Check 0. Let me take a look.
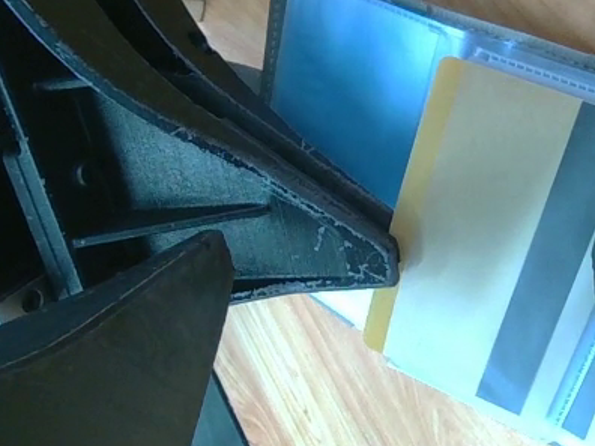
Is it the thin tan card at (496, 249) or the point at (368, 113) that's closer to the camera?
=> The thin tan card at (496, 249), I think.
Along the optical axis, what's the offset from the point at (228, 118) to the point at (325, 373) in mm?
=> By about 130mm.
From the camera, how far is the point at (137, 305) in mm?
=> It's about 105mm away.
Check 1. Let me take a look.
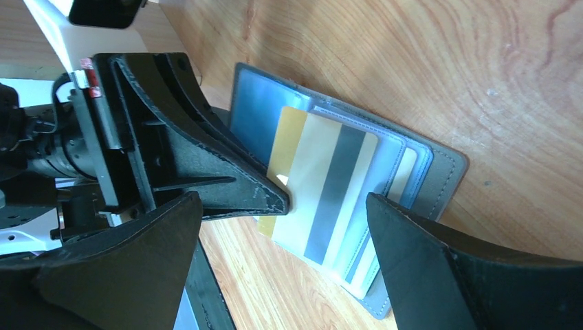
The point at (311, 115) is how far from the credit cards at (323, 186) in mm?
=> Best guess: 39mm.
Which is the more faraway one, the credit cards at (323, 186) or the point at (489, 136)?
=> The credit cards at (323, 186) is the farther one.
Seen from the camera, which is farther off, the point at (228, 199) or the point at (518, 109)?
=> Farther: the point at (228, 199)
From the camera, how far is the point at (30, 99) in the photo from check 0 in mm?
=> Around 153mm.
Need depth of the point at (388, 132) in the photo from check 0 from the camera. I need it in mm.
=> About 181mm.
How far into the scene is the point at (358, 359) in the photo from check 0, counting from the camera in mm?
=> Maybe 271mm.
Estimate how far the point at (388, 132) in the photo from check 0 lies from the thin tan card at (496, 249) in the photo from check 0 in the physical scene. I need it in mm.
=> My estimate is 48mm.
